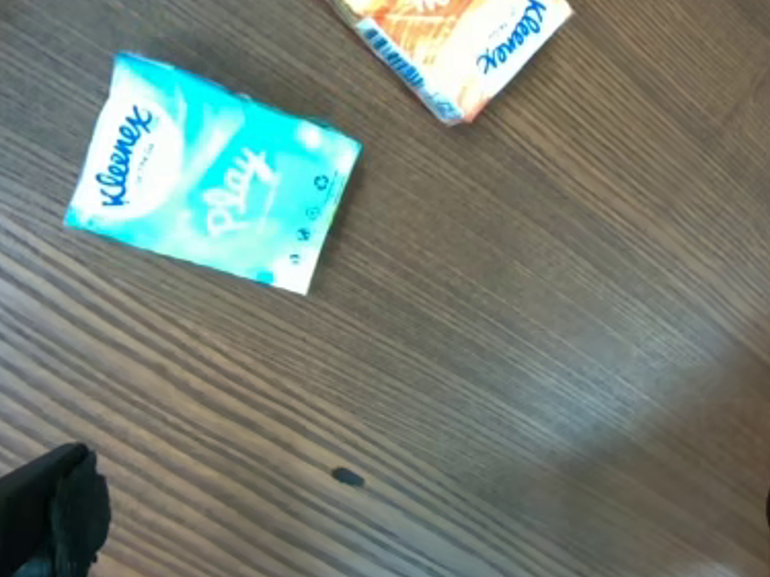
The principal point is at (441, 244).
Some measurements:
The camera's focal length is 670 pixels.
### the fingertips are the origin. camera axes are x right, y down, z forward. where is the Kleenex pack, in mm?
-63, -54, 96

